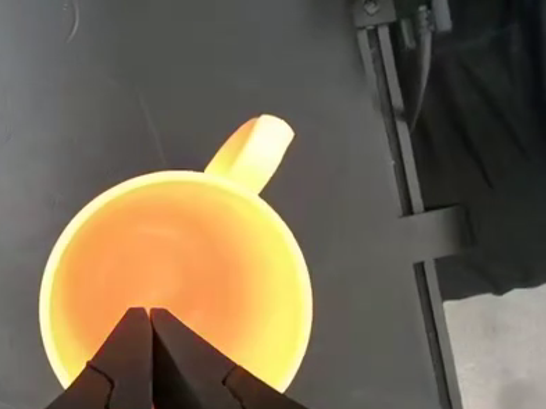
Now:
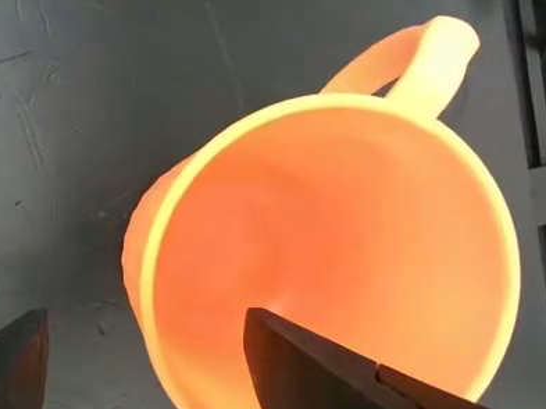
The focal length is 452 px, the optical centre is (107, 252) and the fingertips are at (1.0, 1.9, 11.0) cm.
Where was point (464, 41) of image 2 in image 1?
[282, 133]
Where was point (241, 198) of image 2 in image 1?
[159, 238]
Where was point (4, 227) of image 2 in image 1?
out of view
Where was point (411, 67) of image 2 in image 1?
[242, 152]
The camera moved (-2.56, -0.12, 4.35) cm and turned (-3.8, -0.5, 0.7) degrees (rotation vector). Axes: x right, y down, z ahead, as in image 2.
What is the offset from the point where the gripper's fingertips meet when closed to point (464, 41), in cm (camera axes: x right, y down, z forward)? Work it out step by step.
Same point in image 1: (282, 133)
Lens distortion: small
With the camera's turn undone = (282, 133) rotated by (3.8, 0.5, -0.7) degrees = (288, 98)
Parallax in x = 288 − 464 = -176 px
Pixels from centre = 288 − 107 = 181 px
Depth = (focal length × move right − pixels from centre × move ahead) / parallax = (452 × (-2.56) − 181 × 4.35) / (-176) = (-1157.12 − 787.35) / (-176) = -1944.47 / (-176) = 11.0 cm
Right of the camera ≈ 8.8 cm
Down from the camera ≈ -5.3 cm
Offset = (right, down, depth) − fingertips = (8.8, -5.3, 11.0) − (1.0, 1.9, 11.0) = (7.8, -7.2, 0.0) cm
Would closing now pinch that exact spot? no
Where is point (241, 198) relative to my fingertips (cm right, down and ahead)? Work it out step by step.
Same point in image 1: (159, 238)
Lens distortion: small
With the camera's turn undone = (159, 238) rotated by (3.8, 0.5, -0.7) degrees = (163, 207)
Parallax in x = 163 − 241 = -78 px
Pixels from centre = 163 − 107 = 56 px
Depth = (focal length × move right − pixels from centre × move ahead) / parallax = (452 × (-2.56) − 56 × 4.35) / (-78) = (-1157.12 − 243.6) / (-78) = -1400.72 / (-78) = 18.0 cm
Right of the camera = (x − centre x) × depth / focal length = (241 − 107) × 18.0 / 452 = 5.3 cm
Down from the camera = (y − centre y) × depth / focal length = (198 − 252) × 18.0 / 452 = -2.2 cm
Offset = (right, down, depth) − fingertips = (5.3, -2.2, 18.0) − (1.0, 1.9, 11.0) = (4.3, -4.1, 7.0) cm
Would closing now pinch that exact spot? no
